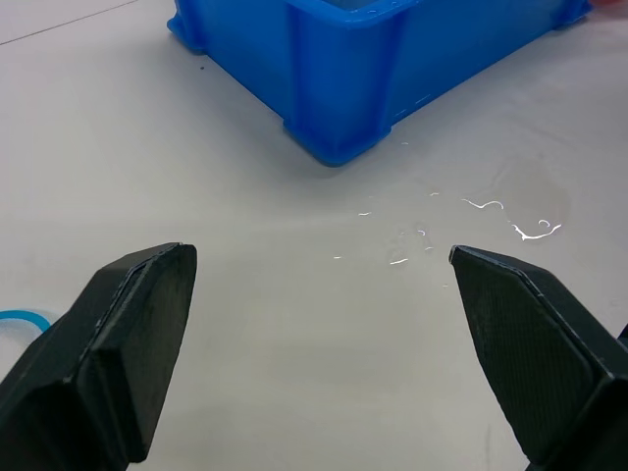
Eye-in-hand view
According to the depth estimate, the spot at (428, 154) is 9 inches from the camera.
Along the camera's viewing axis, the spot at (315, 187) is 8 inches out.
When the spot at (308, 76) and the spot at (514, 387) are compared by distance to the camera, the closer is the spot at (514, 387).
